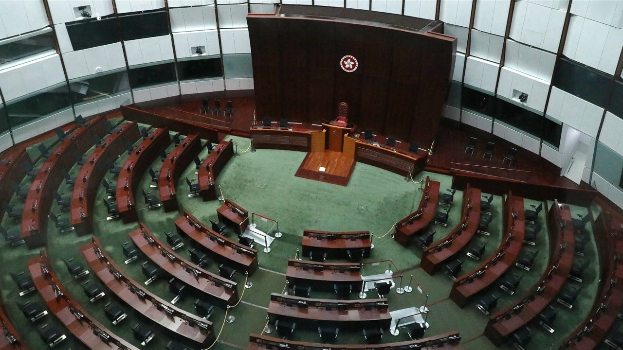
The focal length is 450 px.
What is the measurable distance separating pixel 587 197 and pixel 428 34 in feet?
20.3

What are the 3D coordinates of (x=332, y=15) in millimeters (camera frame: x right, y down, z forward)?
(656, -5074, 14312)

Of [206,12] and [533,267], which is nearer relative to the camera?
[533,267]

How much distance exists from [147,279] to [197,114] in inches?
275

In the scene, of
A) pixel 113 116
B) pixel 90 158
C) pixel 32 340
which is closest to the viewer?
pixel 32 340

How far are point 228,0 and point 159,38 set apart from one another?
274cm

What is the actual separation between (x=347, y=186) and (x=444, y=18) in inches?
238

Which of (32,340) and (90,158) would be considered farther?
(90,158)

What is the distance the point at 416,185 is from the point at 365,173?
1.59 m

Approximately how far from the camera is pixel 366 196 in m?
13.0

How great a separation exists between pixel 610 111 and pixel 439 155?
4.69 m

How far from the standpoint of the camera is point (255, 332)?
9328 millimetres

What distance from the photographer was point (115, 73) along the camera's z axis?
619 inches

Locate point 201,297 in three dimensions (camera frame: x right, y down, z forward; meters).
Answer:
(-2.37, 2.64, 9.74)

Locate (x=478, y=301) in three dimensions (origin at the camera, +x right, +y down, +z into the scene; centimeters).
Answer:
(366, 277, 988)

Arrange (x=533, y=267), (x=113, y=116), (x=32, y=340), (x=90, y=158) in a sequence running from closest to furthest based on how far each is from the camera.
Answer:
(x=32, y=340) < (x=533, y=267) < (x=90, y=158) < (x=113, y=116)

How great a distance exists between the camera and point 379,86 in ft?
46.4

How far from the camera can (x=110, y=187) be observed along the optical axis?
41.4ft

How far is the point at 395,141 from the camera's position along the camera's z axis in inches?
555

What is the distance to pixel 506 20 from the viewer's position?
12695mm

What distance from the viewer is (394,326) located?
30.9 feet

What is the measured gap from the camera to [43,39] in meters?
13.9
